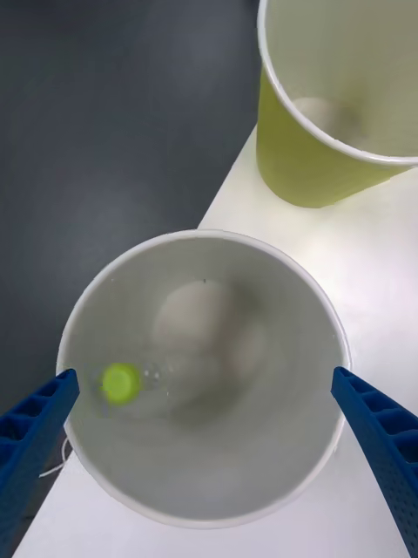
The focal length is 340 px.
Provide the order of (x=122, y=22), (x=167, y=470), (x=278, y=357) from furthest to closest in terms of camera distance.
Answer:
1. (x=122, y=22)
2. (x=278, y=357)
3. (x=167, y=470)

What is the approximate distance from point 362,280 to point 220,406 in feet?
0.842

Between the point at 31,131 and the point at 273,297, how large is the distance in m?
0.447

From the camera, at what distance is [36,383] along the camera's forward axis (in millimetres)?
499

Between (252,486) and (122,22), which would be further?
(122,22)

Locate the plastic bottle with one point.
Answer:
(144,380)

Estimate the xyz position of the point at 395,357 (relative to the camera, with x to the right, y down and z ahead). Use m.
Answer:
(0.258, 0.106, 0.467)

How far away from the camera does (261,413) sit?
0.361 m

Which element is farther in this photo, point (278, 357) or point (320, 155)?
point (278, 357)

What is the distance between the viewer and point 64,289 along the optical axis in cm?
50.2

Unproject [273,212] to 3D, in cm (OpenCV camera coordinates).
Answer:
(9.1, -9.5, 47.5)

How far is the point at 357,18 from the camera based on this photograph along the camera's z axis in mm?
337

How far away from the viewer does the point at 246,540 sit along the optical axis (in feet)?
1.497

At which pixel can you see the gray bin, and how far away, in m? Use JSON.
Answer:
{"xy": [209, 501], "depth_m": 0.253}

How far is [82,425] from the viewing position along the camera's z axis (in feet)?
0.814

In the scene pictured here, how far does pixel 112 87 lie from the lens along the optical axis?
0.511 meters

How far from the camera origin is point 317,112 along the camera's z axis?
0.473 metres

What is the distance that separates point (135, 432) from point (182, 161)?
36.2cm

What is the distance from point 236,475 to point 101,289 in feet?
0.616
